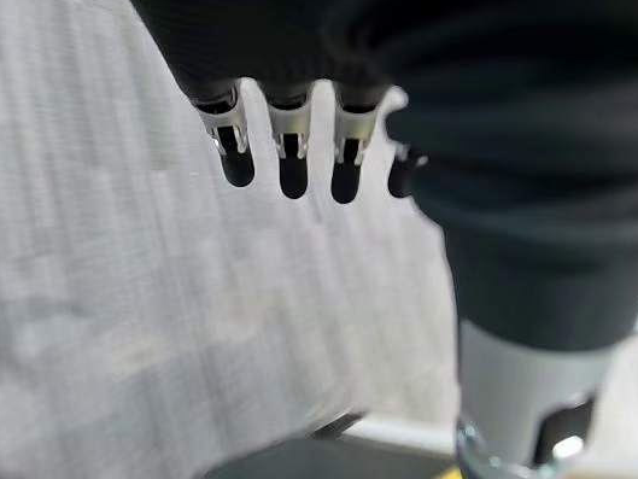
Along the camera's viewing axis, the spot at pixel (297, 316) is 68.0 cm out.
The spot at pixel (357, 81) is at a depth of 9.0 cm.
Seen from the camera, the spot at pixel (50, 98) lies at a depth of 53.5 cm.
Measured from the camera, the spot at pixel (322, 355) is 69.4 cm away.
